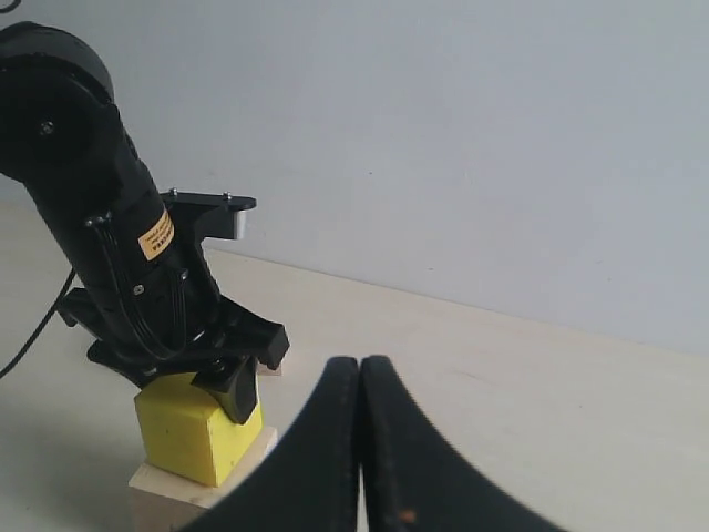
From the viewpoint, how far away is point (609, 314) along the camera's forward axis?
68.7cm

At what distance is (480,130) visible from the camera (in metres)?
0.645

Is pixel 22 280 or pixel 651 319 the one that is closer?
pixel 651 319

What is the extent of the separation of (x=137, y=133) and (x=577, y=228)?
62.7 cm

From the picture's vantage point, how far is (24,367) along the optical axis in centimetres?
60.3

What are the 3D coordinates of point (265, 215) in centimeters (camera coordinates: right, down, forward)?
(-12.8, -4.3, 80.1)

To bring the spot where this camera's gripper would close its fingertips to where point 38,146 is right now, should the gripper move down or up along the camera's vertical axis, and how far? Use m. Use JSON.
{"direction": "up", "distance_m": 0.077}

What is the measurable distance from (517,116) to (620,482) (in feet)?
1.268

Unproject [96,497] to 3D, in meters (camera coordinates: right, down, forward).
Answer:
(-0.216, 0.213, 0.466)

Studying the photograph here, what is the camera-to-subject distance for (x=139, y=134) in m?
0.816

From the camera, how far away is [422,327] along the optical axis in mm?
700

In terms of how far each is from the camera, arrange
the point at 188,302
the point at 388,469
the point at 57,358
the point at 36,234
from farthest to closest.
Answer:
the point at 36,234 → the point at 57,358 → the point at 188,302 → the point at 388,469

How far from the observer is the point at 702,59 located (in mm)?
543

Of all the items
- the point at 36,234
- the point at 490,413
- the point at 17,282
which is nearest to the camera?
the point at 490,413

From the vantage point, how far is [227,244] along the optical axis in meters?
0.847

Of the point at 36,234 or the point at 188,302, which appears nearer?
the point at 188,302

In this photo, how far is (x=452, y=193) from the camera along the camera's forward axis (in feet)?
2.263

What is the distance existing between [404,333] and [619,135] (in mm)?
333

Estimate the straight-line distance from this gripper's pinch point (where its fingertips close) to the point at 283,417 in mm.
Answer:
462

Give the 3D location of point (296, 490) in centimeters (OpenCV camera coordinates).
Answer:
(-0.7, 3.1, 6.9)

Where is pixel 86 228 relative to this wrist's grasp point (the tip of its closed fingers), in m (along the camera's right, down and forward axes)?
(-0.133, -0.042, 0.152)

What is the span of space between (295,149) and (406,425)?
2.217ft

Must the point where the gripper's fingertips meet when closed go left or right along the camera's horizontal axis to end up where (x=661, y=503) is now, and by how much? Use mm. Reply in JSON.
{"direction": "right", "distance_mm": 271}

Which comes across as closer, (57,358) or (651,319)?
(57,358)

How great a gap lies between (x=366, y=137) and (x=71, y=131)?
48.1cm

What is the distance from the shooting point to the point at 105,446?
51.4 cm

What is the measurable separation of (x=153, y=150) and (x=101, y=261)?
0.583 meters
